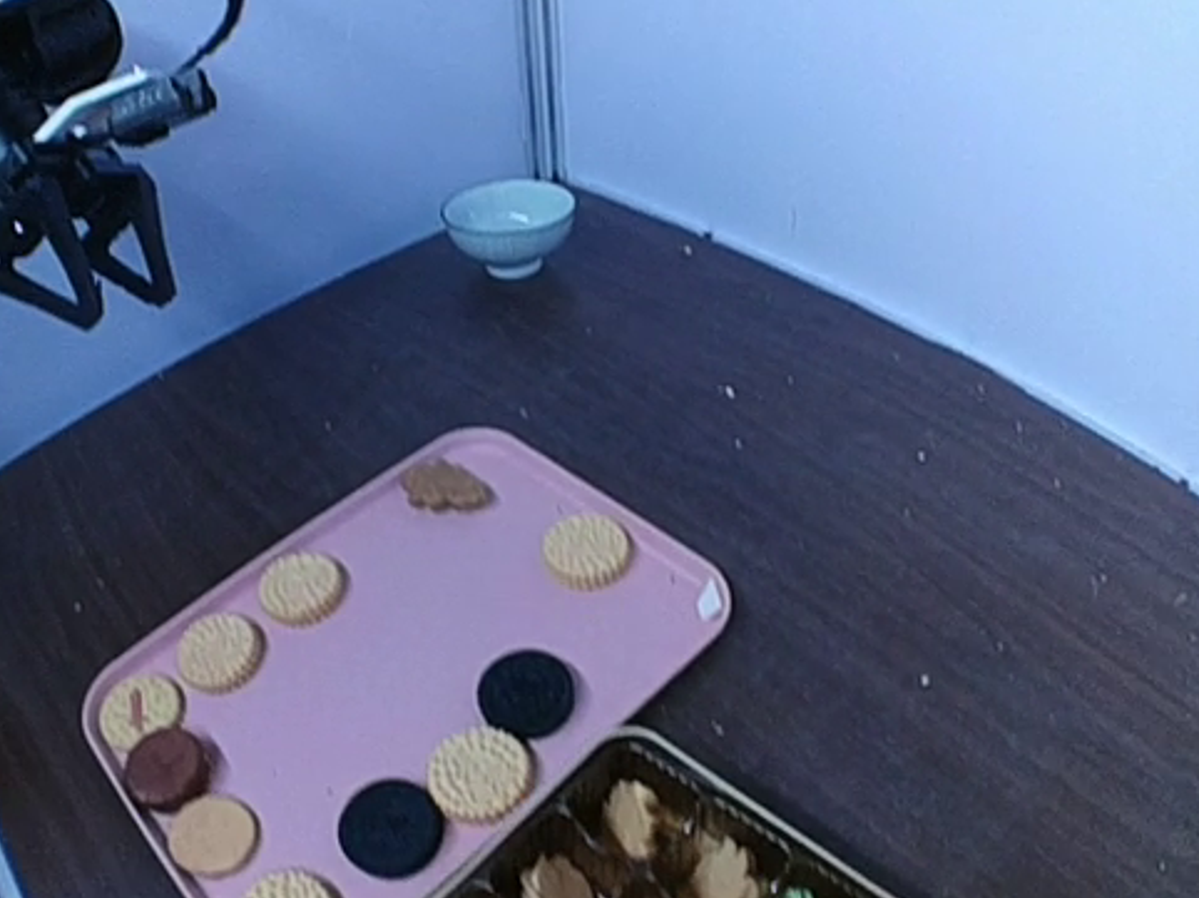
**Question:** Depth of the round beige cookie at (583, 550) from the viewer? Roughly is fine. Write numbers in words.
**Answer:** Forty-six centimetres.

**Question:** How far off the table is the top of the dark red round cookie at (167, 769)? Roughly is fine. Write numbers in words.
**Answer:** Two centimetres.

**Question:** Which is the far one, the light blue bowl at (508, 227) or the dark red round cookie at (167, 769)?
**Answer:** The light blue bowl.

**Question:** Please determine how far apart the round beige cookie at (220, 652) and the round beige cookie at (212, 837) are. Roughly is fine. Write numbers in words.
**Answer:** Eleven centimetres.

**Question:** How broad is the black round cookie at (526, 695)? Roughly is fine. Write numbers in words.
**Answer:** Five centimetres.

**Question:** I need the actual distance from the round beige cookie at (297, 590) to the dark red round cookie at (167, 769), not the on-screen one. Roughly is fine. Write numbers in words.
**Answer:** Twelve centimetres.

